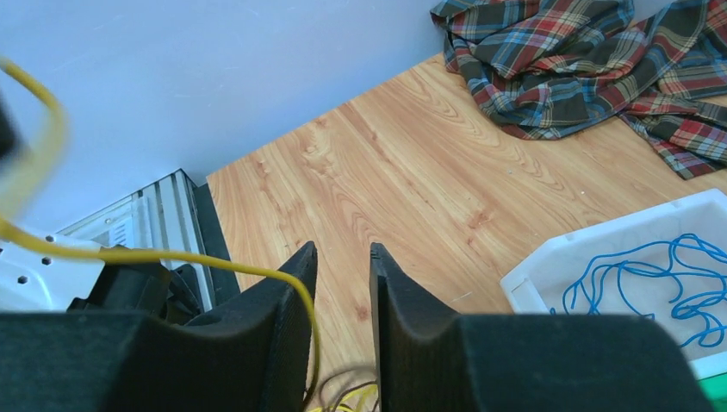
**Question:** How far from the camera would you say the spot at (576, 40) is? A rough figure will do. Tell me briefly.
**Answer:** Approximately 20 inches.

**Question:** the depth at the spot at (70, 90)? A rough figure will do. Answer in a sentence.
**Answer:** Its depth is about 19 inches.

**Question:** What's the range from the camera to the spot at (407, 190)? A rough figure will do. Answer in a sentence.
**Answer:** It's roughly 19 inches from the lens.

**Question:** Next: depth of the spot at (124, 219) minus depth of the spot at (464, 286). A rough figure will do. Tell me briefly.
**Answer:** 8 inches farther.

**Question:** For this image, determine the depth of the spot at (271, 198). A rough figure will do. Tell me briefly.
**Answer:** About 21 inches.

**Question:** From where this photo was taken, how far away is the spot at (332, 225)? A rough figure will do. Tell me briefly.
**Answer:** Approximately 19 inches.

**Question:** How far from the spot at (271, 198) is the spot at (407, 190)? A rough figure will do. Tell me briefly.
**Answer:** Close to 8 inches.

